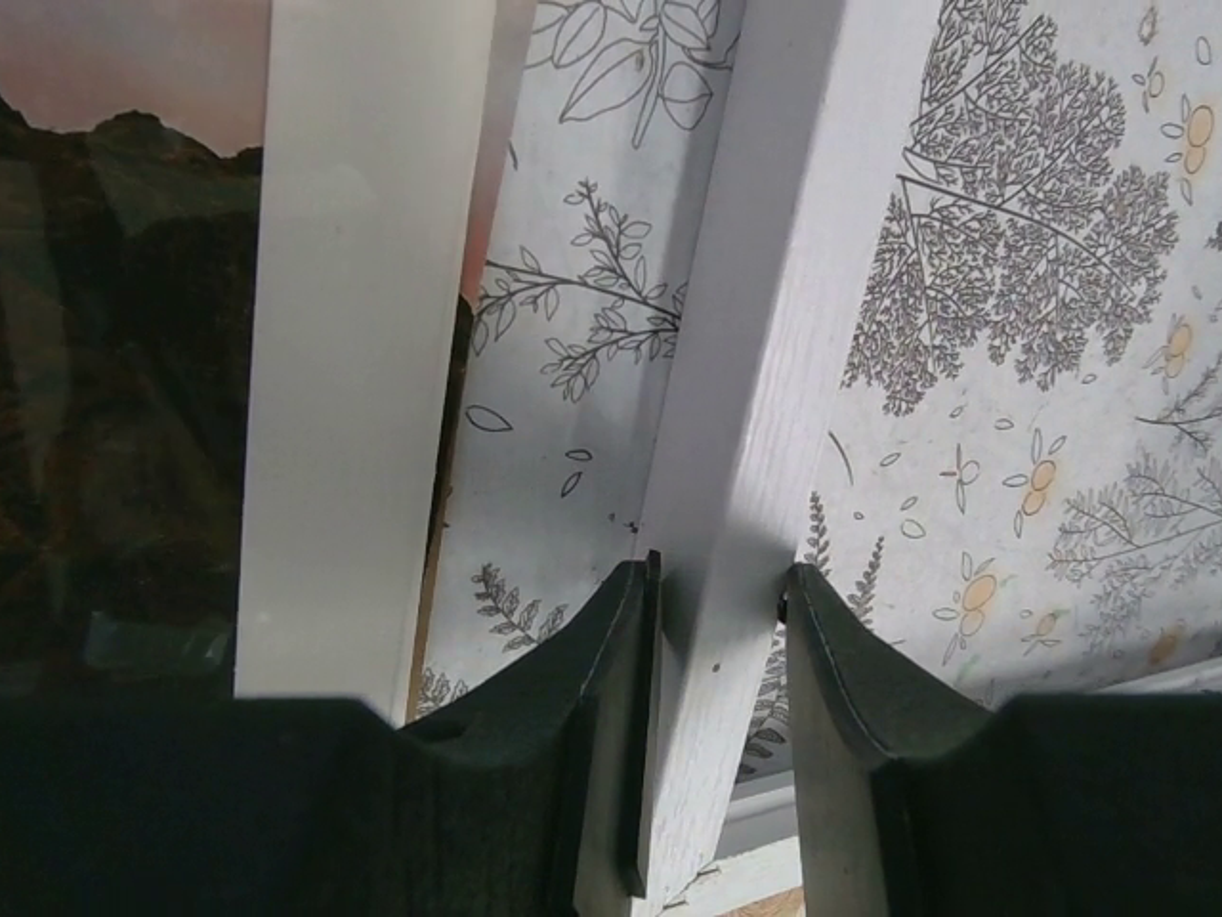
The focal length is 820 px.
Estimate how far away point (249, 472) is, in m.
0.113
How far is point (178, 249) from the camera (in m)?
0.100
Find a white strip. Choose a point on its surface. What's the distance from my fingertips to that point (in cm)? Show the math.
Where the fingertips would meet: at (723, 571), depth ≈ 14.9 cm
White strip: at (375, 106), depth ≈ 10.7 cm
Forward = object depth - fingertip depth = 10.7 - 14.9 = -4.2 cm
Right of the fingertips ≈ -4.5 cm
Down from the fingertips ≈ -6.6 cm
Distance = √(forward² + right² + down²) = √((-4.2)² + (-4.5)² + (-6.6)²) = 9.0 cm
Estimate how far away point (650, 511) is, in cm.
15.2
